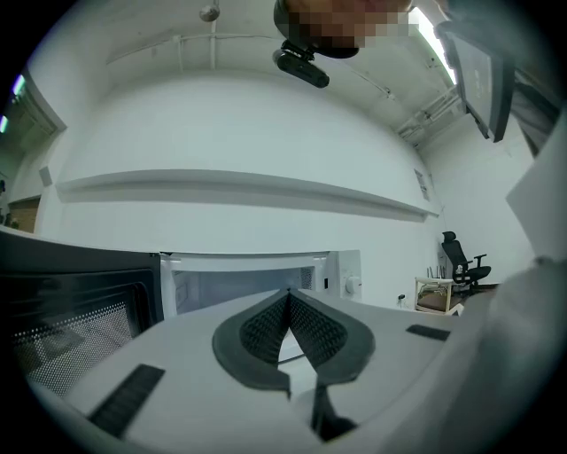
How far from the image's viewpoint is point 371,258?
1.021m

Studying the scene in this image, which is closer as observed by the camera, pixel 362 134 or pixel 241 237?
pixel 241 237

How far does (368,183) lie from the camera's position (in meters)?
0.994

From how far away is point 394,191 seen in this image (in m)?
1.110

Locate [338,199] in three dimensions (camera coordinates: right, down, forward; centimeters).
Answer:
(44.5, -22.0, 103.3)

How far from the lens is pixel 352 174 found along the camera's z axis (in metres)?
0.952

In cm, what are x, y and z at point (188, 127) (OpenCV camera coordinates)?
(-63.8, -66.4, 65.2)

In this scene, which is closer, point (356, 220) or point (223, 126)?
point (223, 126)

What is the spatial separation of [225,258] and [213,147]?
777mm

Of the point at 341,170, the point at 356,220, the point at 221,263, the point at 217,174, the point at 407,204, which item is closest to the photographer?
the point at 221,263

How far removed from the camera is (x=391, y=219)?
1211 millimetres

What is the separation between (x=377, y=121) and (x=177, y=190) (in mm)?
2576

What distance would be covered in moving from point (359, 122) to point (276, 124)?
110.7cm

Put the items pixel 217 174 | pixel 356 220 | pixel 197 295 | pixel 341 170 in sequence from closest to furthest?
pixel 197 295
pixel 217 174
pixel 341 170
pixel 356 220

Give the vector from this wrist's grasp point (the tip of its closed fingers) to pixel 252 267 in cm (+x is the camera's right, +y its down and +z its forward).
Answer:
(-6.3, 1.8, 11.8)

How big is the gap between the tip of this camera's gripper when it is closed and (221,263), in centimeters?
15.2

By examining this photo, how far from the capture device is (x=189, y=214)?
2.299 ft

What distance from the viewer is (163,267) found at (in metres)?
0.168

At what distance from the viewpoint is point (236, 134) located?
0.738 meters

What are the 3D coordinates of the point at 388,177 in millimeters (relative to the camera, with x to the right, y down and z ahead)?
(1069, -505, 1124)

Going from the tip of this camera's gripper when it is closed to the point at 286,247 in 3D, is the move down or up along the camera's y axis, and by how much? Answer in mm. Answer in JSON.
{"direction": "down", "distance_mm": 79}

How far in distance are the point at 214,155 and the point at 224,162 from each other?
80 mm

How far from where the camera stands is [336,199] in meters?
1.025

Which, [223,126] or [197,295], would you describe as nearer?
[197,295]

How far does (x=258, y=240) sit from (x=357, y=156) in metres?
1.105

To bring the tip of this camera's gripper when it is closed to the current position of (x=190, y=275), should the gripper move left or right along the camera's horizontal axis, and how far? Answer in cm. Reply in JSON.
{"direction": "left", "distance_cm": 29.7}

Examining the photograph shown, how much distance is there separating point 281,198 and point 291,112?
0.773 meters
